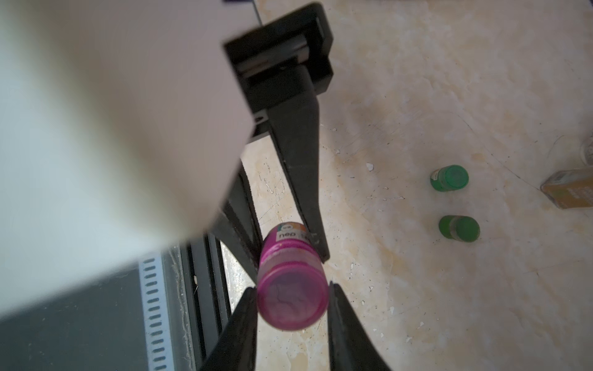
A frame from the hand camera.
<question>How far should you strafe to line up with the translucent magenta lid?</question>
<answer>Right by 0.001m</answer>
